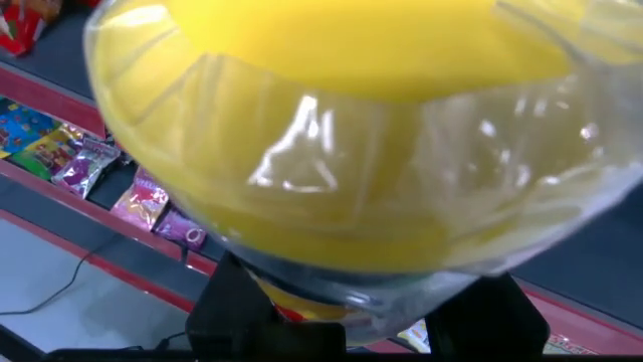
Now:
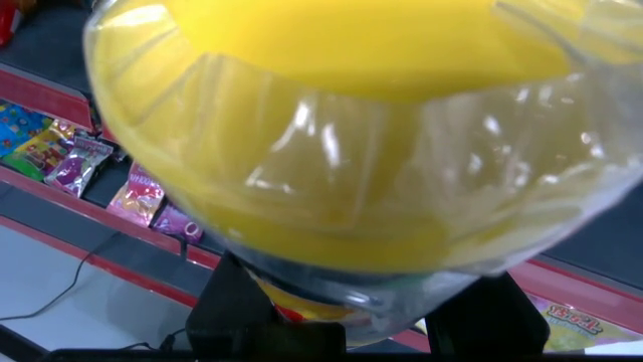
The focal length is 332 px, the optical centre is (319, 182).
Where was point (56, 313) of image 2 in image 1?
[52, 311]
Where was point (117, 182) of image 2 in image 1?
[122, 185]
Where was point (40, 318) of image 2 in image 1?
[36, 315]
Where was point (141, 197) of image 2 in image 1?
[145, 201]
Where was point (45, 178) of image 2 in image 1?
[52, 177]
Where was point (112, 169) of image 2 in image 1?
[118, 172]
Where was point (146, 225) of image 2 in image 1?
[148, 229]
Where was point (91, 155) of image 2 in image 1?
[99, 157]
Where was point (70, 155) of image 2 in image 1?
[78, 156]
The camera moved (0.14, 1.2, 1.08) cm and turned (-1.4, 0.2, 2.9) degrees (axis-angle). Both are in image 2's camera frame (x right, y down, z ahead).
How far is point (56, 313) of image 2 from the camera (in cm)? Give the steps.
Match in image 1: (52, 311)
Lens distortion: small
With the camera's turn undone = (52, 311) rotated by (1.4, -0.2, -2.9) degrees = (59, 315)
Parallax in x = 59 - 56 = 3 px, too small to triangulate
Depth ≈ 105.8 cm
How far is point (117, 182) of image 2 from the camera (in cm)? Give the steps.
Match in image 1: (122, 185)
Lens distortion: small
With the camera's turn undone = (122, 185) rotated by (1.4, -0.2, -2.9) degrees = (121, 187)
Parallax in y = 187 - 182 = 5 px, too small to triangulate
Depth ≈ 80.1 cm
